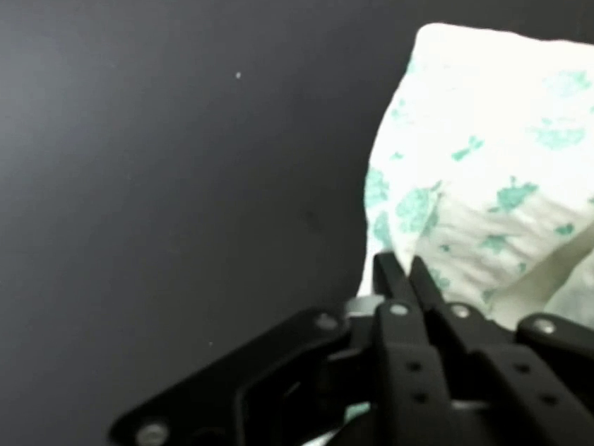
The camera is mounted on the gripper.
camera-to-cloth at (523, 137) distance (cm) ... 15
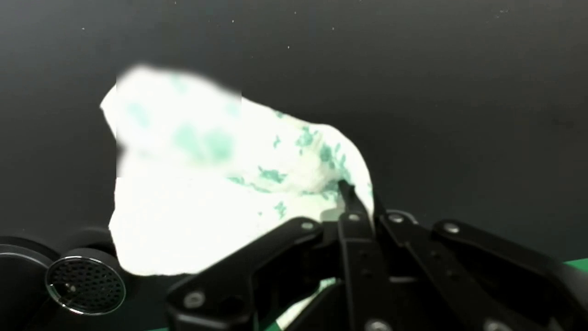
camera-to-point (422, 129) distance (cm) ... 37
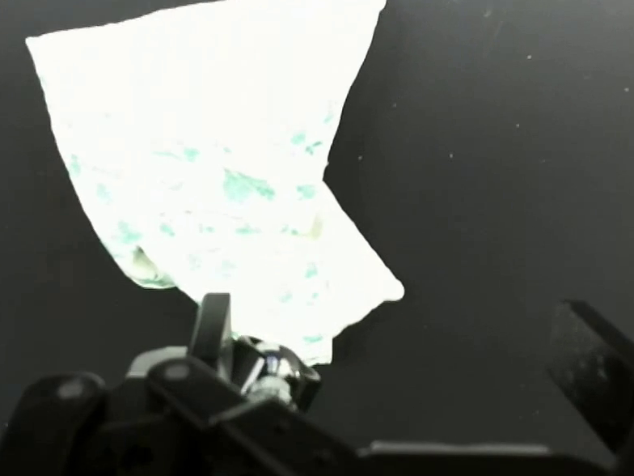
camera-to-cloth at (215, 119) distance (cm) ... 26
